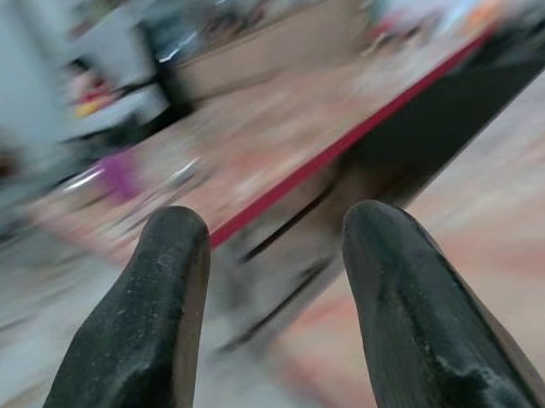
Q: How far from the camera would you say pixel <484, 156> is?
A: approximately 16.1 in
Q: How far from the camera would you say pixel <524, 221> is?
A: approximately 11.8 in
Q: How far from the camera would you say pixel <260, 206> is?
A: approximately 21.7 in
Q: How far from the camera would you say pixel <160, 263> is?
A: approximately 2.8 in
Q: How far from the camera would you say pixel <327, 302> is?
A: approximately 11.6 in
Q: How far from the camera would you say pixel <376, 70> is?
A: approximately 36.6 in
